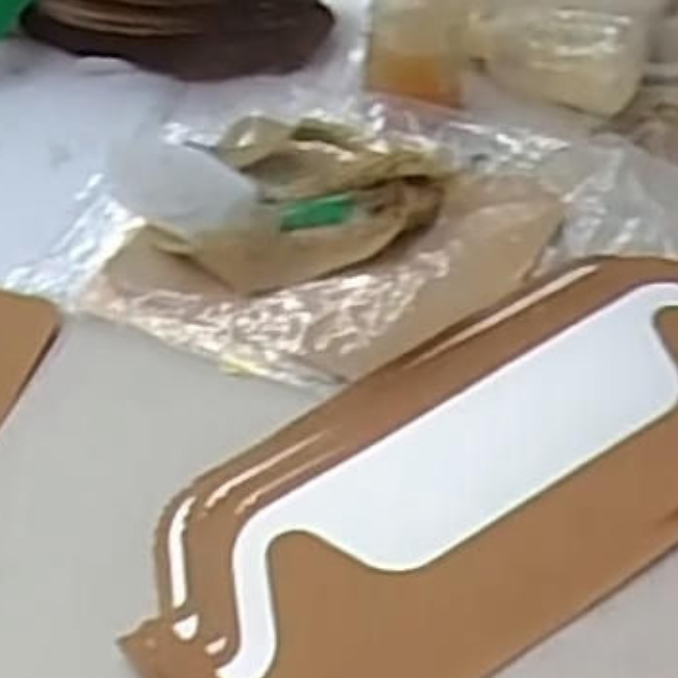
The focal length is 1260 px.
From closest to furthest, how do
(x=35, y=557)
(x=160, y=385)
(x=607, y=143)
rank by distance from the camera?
(x=35, y=557), (x=160, y=385), (x=607, y=143)

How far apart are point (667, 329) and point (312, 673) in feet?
0.94

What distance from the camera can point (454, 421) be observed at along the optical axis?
66.9 centimetres

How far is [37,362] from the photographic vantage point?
707 millimetres

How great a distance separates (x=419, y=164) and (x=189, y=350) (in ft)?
0.62

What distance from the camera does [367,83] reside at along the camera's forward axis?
87.1cm

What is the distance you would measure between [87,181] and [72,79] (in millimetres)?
140

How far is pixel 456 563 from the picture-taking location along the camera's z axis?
1.985 ft

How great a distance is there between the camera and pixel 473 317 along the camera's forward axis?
70.6cm

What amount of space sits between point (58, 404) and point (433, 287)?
0.22 meters

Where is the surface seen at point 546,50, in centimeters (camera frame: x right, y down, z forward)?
(13.6, -19.1, 85.8)

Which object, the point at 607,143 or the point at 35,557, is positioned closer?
the point at 35,557

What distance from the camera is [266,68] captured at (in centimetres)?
90.8

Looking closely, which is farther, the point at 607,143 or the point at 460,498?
the point at 607,143

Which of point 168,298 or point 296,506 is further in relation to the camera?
point 168,298

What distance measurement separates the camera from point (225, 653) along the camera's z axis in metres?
0.57

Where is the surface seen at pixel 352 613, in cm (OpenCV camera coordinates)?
(0.6, 12.7, 58.6)

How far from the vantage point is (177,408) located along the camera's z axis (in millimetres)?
679

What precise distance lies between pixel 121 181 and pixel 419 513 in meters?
0.28

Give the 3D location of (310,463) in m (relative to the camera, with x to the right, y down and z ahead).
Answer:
(-0.015, 0.063, 0.639)

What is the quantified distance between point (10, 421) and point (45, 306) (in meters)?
0.08

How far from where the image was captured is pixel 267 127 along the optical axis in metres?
0.85

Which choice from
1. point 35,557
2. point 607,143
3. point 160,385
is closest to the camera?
point 35,557
